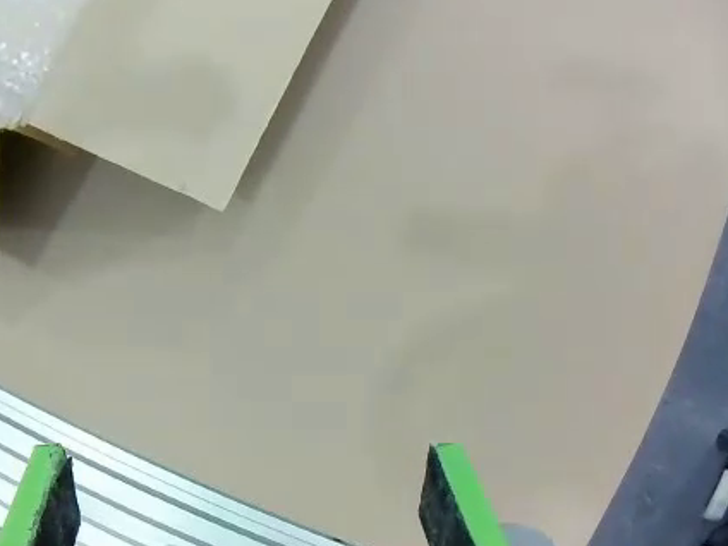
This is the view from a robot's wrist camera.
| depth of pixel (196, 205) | 15.4 inches. |
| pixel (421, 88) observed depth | 15.7 inches. |
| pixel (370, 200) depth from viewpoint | 15.7 inches. |
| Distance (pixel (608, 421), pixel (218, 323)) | 11.1 inches. |
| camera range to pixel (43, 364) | 15.2 inches. |
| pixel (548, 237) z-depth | 16.1 inches. |
